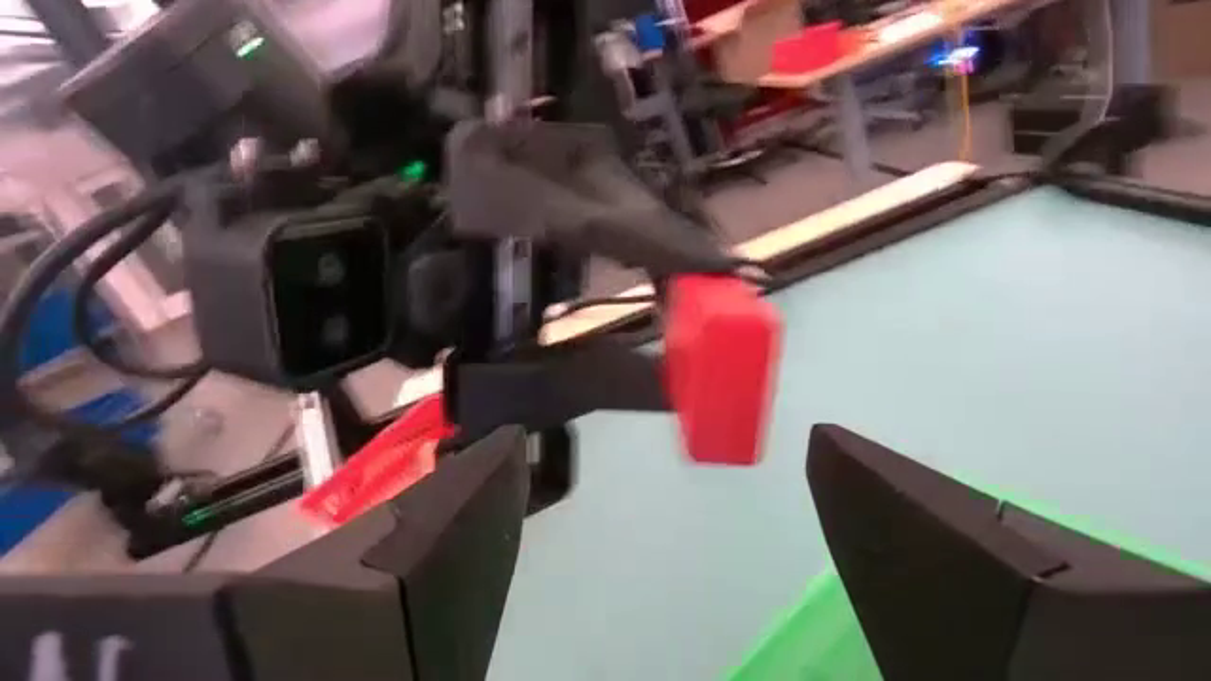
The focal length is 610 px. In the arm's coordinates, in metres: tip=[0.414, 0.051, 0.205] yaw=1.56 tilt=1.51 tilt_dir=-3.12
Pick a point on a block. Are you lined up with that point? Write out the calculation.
Block: pixel (719, 369)
Spot straight below the gripper: (670, 453)
Error right in the picture ≈ 0.014 m
Error up in the picture ≈ 0.003 m
Picture right, in the arm's axes = (cos(yaw), sin(yaw)) = (cos(1.56), sin(1.56)) = (0.011, 1.000)
Picture up, in the arm's axes = (-sin(yaw), cos(yaw)) = (-1.000, 0.011)
Move = error right · picture right + error up · picture up = 0.014 · (0.011, 1.000) + 0.003 · (-1.000, 0.011) = (-0.003, 0.014) m
New position = tip + move = (0.414, 0.051) + (-0.003, 0.014) = (0.411, 0.065) m
Distance to move = √((-0.003)² + 0.014²) = 0.014 m
Lined up (within 0.02 m)? 0.014 < 0.02, so yes
